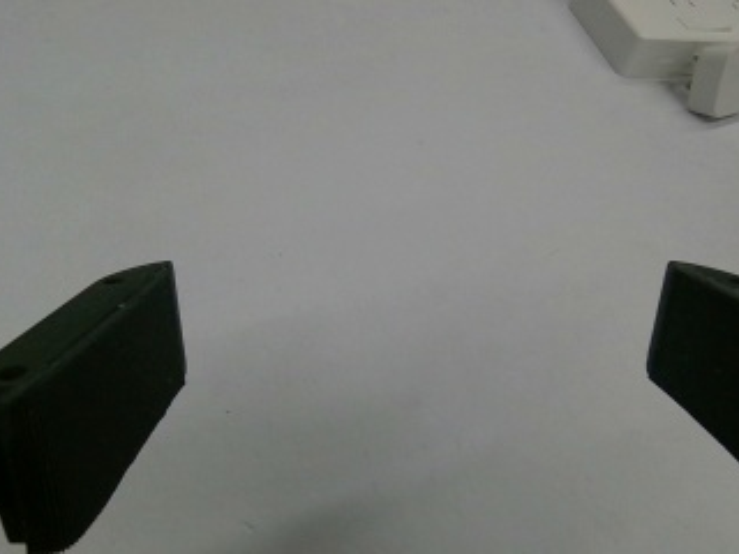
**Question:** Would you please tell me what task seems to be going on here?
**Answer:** Unclear, possibly handling a plug or power strip

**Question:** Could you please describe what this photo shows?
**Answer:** Two dark gripper fingers reach in from the left and right sides, held wide apart with nothing between them. Below them is a plain, pale surface that is mostly empty. In the top right corner, part of a white power strip is visible with what looks like a white plug beside it.

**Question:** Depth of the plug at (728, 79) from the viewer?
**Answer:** The depth is 25.3 centimeters.

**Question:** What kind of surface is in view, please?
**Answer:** It is a plain, smooth, whitish-grey surface with a few tiny specks.

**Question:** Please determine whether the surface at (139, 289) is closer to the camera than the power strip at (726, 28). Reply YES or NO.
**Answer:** YES

